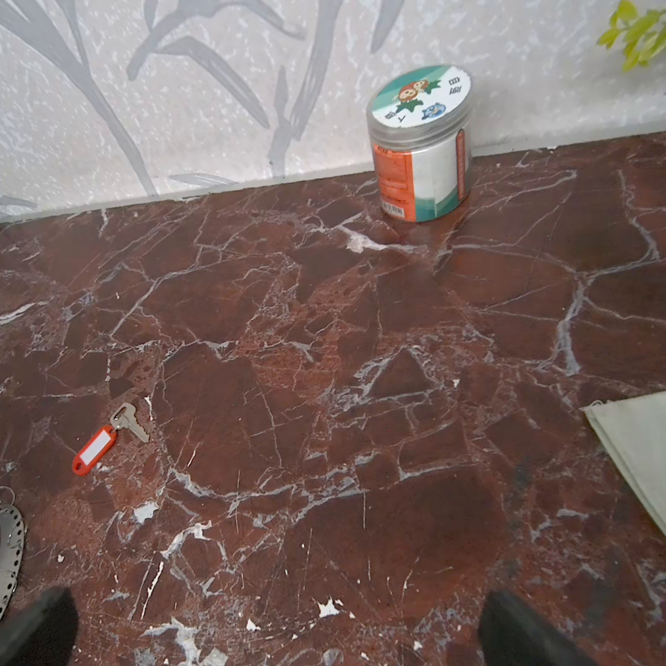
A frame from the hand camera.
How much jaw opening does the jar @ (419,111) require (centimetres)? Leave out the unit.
7.8
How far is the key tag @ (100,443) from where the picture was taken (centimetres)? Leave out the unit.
37.4
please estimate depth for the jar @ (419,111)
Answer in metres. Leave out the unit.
0.323
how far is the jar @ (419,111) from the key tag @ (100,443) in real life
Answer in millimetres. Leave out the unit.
372
